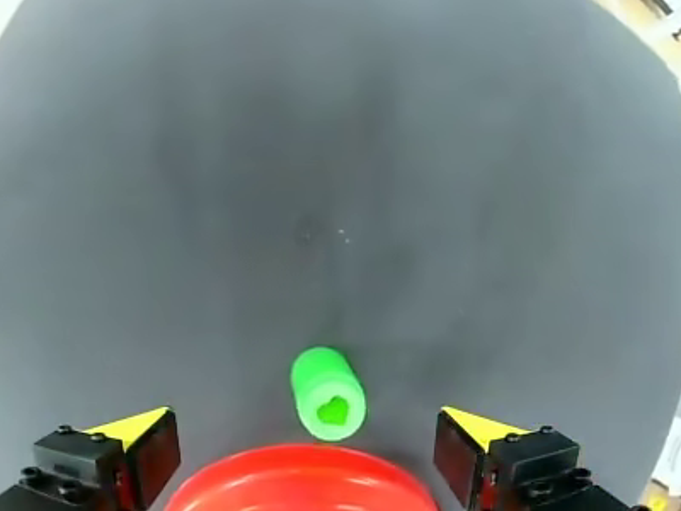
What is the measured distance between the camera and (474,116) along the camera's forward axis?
187mm

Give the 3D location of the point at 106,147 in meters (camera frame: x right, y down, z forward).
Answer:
(-0.126, -0.063, 0.161)

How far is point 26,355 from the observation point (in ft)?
0.476

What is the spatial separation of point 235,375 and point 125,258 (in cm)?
8.2

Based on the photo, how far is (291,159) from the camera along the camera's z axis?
172 millimetres

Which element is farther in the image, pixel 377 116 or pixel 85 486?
pixel 377 116

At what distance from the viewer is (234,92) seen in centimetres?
17.2

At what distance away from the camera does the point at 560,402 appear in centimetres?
18.0

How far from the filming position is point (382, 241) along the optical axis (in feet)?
0.571

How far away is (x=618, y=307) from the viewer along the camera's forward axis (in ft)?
0.626

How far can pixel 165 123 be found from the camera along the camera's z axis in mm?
166

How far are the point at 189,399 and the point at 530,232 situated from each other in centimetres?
20.3

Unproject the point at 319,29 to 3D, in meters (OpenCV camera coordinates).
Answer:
(-0.010, -0.133, 0.181)

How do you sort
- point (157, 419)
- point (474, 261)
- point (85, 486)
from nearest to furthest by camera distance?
1. point (85, 486)
2. point (157, 419)
3. point (474, 261)

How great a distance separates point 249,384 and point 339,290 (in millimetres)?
63

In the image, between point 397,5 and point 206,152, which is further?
point 397,5

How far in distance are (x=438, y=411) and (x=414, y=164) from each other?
0.128 m

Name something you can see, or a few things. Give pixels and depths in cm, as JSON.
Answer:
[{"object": "green cylinder", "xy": [327, 392], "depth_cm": 11.3}]
